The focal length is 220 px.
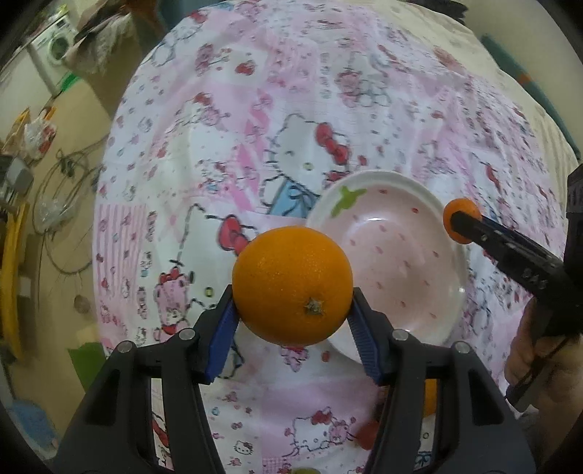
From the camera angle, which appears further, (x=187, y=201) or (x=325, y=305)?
(x=187, y=201)

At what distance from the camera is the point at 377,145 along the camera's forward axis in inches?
9.59

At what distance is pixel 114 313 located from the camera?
7.01 inches

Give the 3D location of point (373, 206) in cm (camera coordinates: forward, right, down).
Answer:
(22.8, 8.6, -2.9)

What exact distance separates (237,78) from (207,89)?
4.4cm

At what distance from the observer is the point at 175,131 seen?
20.0cm

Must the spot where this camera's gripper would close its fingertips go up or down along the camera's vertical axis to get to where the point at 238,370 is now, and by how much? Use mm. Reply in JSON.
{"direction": "down", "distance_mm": 69}

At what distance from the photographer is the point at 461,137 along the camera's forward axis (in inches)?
11.52

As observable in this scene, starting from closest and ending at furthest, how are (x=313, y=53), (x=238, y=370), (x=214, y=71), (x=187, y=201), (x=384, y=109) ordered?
(x=238, y=370) < (x=187, y=201) < (x=214, y=71) < (x=384, y=109) < (x=313, y=53)

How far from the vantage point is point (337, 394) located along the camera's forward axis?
0.548ft

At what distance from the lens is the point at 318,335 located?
9.3cm

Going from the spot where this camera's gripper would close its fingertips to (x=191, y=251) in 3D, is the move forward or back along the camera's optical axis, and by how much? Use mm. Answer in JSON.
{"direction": "forward", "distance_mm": 36}

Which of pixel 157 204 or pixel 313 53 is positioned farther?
pixel 313 53

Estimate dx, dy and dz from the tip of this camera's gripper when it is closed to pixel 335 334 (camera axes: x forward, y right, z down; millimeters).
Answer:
(38, 35, 47)

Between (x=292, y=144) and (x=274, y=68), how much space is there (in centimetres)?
14.0

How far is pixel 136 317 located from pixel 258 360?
0.122 m

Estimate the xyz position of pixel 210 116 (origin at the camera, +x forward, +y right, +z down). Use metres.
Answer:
(0.207, -0.089, -0.127)

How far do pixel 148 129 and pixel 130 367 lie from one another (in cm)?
25.5

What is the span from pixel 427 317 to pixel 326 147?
21.9cm

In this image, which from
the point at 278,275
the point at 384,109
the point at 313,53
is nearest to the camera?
the point at 278,275

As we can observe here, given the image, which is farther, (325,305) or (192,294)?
(192,294)

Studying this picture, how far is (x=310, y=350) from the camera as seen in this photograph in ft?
0.575

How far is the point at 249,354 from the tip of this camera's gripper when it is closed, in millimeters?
69

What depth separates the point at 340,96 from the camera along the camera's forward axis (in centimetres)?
27.3

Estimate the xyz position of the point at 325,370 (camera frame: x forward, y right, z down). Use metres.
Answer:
(0.172, 0.029, 0.122)

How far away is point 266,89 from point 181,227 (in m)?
0.202

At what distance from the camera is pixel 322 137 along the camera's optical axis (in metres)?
0.240
